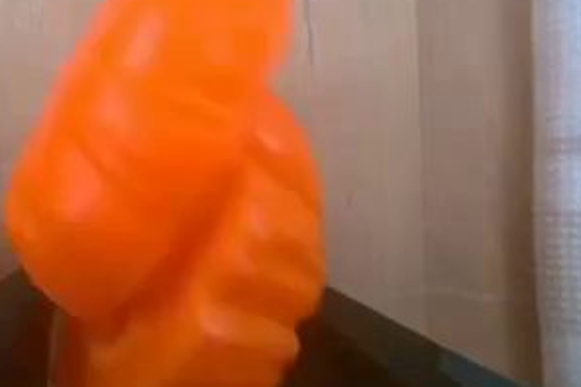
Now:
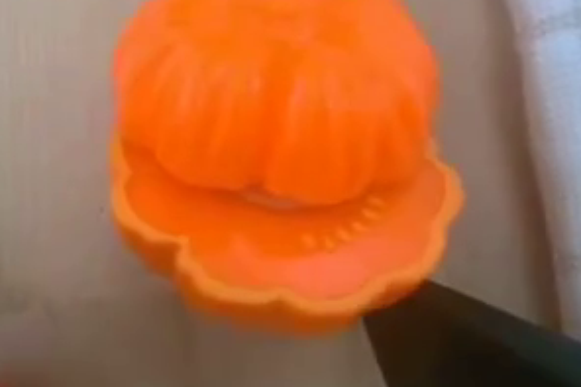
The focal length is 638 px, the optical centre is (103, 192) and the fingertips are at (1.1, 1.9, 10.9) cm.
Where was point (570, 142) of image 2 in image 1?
[576, 14]
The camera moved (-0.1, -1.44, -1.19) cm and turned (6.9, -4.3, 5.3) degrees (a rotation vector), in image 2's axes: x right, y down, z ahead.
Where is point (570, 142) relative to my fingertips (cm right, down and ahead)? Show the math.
In image 1: (576, 14)
Lens distortion: small
With the camera's turn undone = (576, 14) rotated by (-6.9, 4.3, -5.3) degrees = (622, 41)
Parallax in y = 41 - 142 = -101 px
Pixels from centre = 41 - 192 = -151 px
Depth = (focal length · move down - pixels from centre · move ahead) / parallax = (638 · (-1.44) - (-151) · (-1.19)) / (-101) = (-918.72 - 179.69) / (-101) = -1098.41 / (-101) = 10.9 cm
Right of the camera = (x - centre x) · depth / focal length = (570 - 103) · 10.9 / 638 = 8.0 cm
Down from the camera = (y - centre y) · depth / focal length = (142 - 192) · 10.9 / 638 = -0.9 cm
Offset = (right, down, depth) - fingertips = (8.0, -0.9, 10.9) - (1.1, 1.9, 10.9) = (6.9, -2.8, 0.0) cm
Between the fingers? no
